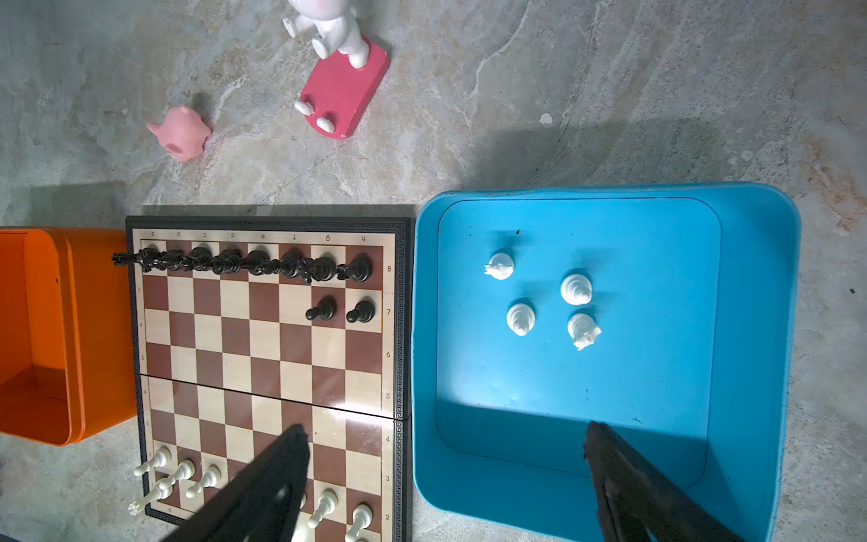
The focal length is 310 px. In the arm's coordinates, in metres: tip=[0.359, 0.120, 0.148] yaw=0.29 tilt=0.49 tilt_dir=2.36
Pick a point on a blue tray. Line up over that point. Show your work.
Blue tray: at (684, 254)
Where the gripper would land: (487, 331)
Offset right in the image ≈ 0.125 m
Offset up in the image ≈ 0.054 m
Image right, in the arm's axes = (cos(yaw), sin(yaw)) = (cos(0.29), sin(0.29)) = (0.958, 0.286)
Image up, in the arm's axes = (-sin(yaw), cos(yaw)) = (-0.286, 0.958)
Move = offset right × image right + offset up × image up = 0.125 × (0.958, 0.286) + 0.054 × (-0.286, 0.958) = (0.104, 0.087) m
Goal = tip + move = (0.359, 0.120) + (0.104, 0.087) = (0.463, 0.207) m
Distance to move = √(0.104² + 0.087²) = 0.136 m
Lined up to begin with (within 0.02 m)? 0.136 ≥ 0.02, so no
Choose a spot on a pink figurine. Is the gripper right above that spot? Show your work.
Pink figurine: at (182, 134)
Where the gripper would land: (487, 331)
Offset right in the image ≈ -0.257 m
Offset up in the image ≈ 0.150 m
Image right, in the arm's axes = (cos(yaw), sin(yaw)) = (cos(0.29), sin(0.29)) = (0.958, 0.286)
Image up, in the arm's axes = (-sin(yaw), cos(yaw)) = (-0.286, 0.958)
Move = offset right × image right + offset up × image up = -0.257 × (0.958, 0.286) + 0.150 × (-0.286, 0.958) = (-0.289, 0.070) m
Goal = tip + move = (0.359, 0.120) + (-0.289, 0.070) = (0.070, 0.190) m
Distance to move = √((-0.289)² + 0.070²) = 0.297 m
Lined up (within 0.02 m)? 0.297 ≥ 0.02, so no
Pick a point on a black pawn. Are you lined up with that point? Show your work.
Black pawn: at (362, 313)
Where the gripper would land: (487, 331)
Offset right in the image ≈ -0.088 m
Offset up in the image ≈ 0.014 m
Image right, in the arm's axes = (cos(yaw), sin(yaw)) = (cos(0.29), sin(0.29)) = (0.958, 0.286)
Image up, in the arm's axes = (-sin(yaw), cos(yaw)) = (-0.286, 0.958)
Move = offset right × image right + offset up × image up = -0.088 × (0.958, 0.286) + 0.014 × (-0.286, 0.958) = (-0.088, -0.012) m
Goal = tip + move = (0.359, 0.120) + (-0.088, -0.012) = (0.271, 0.108) m
Distance to move = √((-0.088)² + (-0.012)²) = 0.089 m
Lined up (within 0.02 m)? 0.089 ≥ 0.02, so no
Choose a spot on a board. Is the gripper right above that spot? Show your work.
Board: at (242, 369)
Where the gripper would land: (487, 331)
Offset right in the image ≈ -0.214 m
Offset up in the image ≈ -0.041 m
Image right, in the arm's axes = (cos(yaw), sin(yaw)) = (cos(0.29), sin(0.29)) = (0.958, 0.286)
Image up, in the arm's axes = (-sin(yaw), cos(yaw)) = (-0.286, 0.958)
Move = offset right × image right + offset up × image up = -0.214 × (0.958, 0.286) + (-0.041) × (-0.286, 0.958) = (-0.193, -0.100) m
Goal = tip + move = (0.359, 0.120) + (-0.193, -0.100) = (0.166, 0.020) m
Distance to move = √((-0.193)² + (-0.100)²) = 0.217 m
Lined up (within 0.02 m)? 0.217 ≥ 0.02, so no
